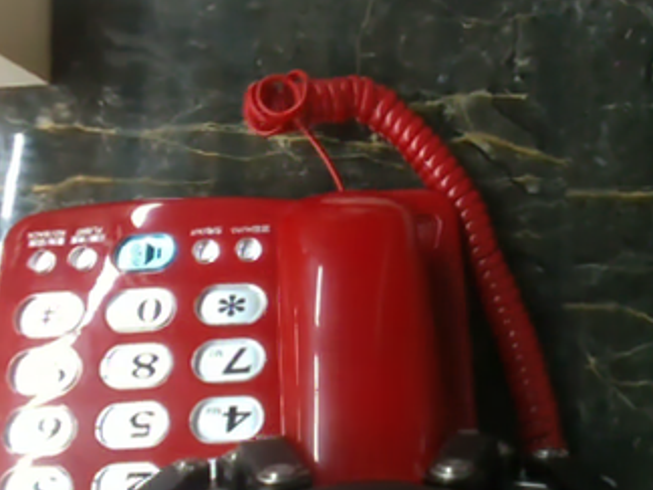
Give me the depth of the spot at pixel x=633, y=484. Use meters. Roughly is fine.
0.32 meters
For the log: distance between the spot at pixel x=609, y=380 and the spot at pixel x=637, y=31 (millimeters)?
127 millimeters
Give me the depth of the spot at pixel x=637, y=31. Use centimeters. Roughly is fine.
33 centimeters
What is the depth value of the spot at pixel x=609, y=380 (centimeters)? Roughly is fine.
32 centimeters
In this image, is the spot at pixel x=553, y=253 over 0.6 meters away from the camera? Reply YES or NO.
NO
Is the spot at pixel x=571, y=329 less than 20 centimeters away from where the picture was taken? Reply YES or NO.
NO
